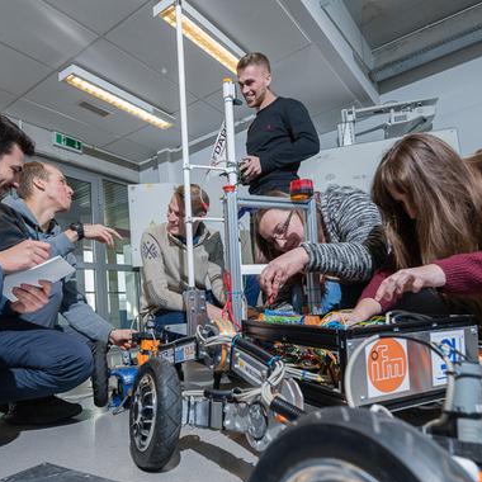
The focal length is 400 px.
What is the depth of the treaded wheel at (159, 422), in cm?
91.4
